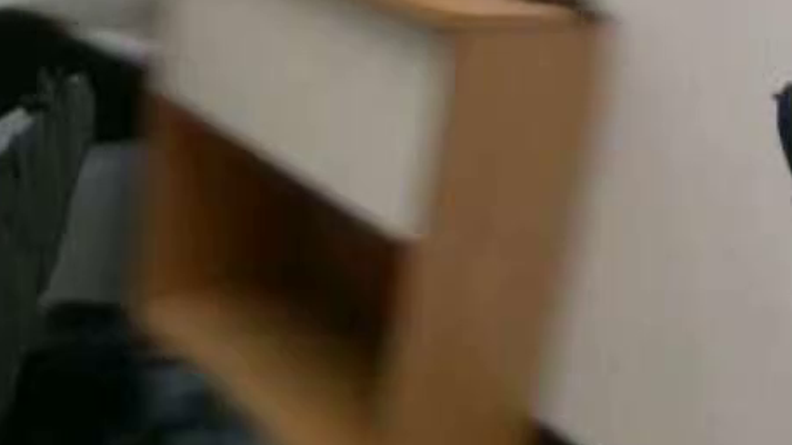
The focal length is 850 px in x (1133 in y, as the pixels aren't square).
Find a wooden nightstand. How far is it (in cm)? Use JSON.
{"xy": [368, 131], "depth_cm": 77.1}
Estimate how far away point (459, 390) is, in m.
0.870
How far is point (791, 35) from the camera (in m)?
0.861
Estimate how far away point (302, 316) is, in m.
1.087
